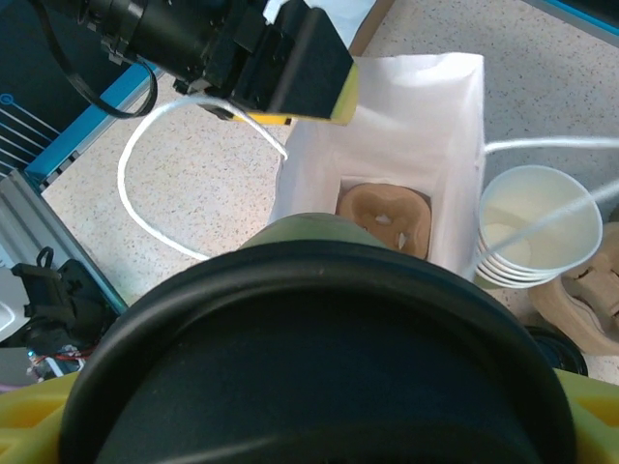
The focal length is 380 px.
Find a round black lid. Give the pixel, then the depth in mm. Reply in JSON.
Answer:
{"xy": [319, 368], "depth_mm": 52}

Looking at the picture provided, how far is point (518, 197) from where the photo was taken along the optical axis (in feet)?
1.02

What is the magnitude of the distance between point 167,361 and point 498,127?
21.13 inches

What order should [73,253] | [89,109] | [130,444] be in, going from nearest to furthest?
1. [130,444]
2. [73,253]
3. [89,109]

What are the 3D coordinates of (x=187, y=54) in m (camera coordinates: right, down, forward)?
(-0.064, -0.094, 0.195)

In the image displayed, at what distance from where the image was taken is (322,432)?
46mm

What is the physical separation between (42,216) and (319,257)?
685mm

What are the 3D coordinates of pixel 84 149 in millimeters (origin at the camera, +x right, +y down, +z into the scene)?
(-375, -144, 622)

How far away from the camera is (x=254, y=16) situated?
18.3 centimetres

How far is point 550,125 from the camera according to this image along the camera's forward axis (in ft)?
1.58

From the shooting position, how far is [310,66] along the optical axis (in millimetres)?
201

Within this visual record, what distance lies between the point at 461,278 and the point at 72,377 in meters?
0.08

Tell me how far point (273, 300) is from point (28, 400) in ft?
0.17

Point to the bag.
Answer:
(425, 106)

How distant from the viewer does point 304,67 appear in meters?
0.20

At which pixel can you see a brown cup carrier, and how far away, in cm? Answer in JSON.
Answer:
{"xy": [384, 217], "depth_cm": 41.0}

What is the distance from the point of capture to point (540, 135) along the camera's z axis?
1.580ft

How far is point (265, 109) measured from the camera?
0.661 feet

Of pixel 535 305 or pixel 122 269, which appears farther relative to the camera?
pixel 122 269

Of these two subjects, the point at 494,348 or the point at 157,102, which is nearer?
the point at 494,348
